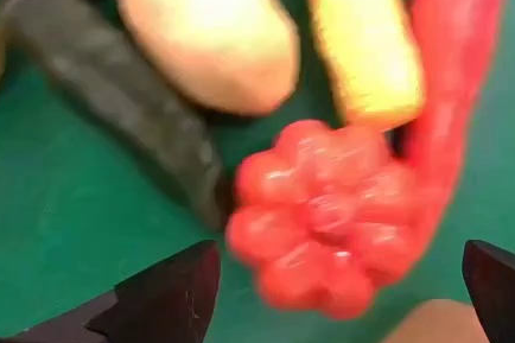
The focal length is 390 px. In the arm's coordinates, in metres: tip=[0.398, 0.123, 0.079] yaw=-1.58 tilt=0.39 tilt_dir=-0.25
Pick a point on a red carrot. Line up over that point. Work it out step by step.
Red carrot: pixel (450, 95)
Going straight down, the gripper lands at: (331, 248)
Gap right in the image: about 0.058 m
Gap up in the image: about 0.065 m
Image right, in the arm's axes = (cos(yaw), sin(yaw)) = (cos(-1.58), sin(-1.58)) = (-0.009, -1.000)
Image up, in the arm's axes = (-sin(yaw), cos(yaw)) = (1.000, -0.009)
Move = gap right * image right + gap up * image up = 0.058 * (-0.009, -1.000) + 0.065 * (1.000, -0.009) = (0.064, -0.059) m
Goal = tip + move = (0.398, 0.123) + (0.064, -0.059) = (0.462, 0.064) m
Length of the move = sqrt(0.064^2 + (-0.059)^2) = 0.087 m
Lined up before moving (within 0.02 m)? 0.087 >= 0.02, so no
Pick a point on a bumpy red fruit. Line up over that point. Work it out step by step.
Bumpy red fruit: pixel (326, 218)
Going straight down, the gripper lands at: (331, 248)
Gap right in the image: about -0.002 m
Gap up in the image: about 0.011 m
Image right, in the arm's axes = (cos(yaw), sin(yaw)) = (cos(-1.58), sin(-1.58)) = (-0.009, -1.000)
Image up, in the arm's axes = (-sin(yaw), cos(yaw)) = (1.000, -0.009)
Move = gap right * image right + gap up * image up = -0.002 * (-0.009, -1.000) + 0.011 * (1.000, -0.009) = (0.011, 0.002) m
Goal = tip + move = (0.398, 0.123) + (0.011, 0.002) = (0.409, 0.125) m
Length of the move = sqrt(0.011^2 + 0.002^2) = 0.011 m
Lined up before moving (within 0.02 m)? 0.011 < 0.02, so yes
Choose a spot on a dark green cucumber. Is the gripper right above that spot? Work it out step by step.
Dark green cucumber: pixel (119, 83)
Going straight down, the gripper lands at: (331, 248)
Gap right in the image: about -0.083 m
Gap up in the image: about 0.064 m
Image right, in the arm's axes = (cos(yaw), sin(yaw)) = (cos(-1.58), sin(-1.58)) = (-0.009, -1.000)
Image up, in the arm's axes = (-sin(yaw), cos(yaw)) = (1.000, -0.009)
Move = gap right * image right + gap up * image up = -0.083 * (-0.009, -1.000) + 0.064 * (1.000, -0.009) = (0.065, 0.082) m
Goal = tip + move = (0.398, 0.123) + (0.065, 0.082) = (0.463, 0.205) m
Length of the move = sqrt(0.065^2 + 0.082^2) = 0.105 m
Lined up (within 0.02 m)? 0.105 >= 0.02, so no
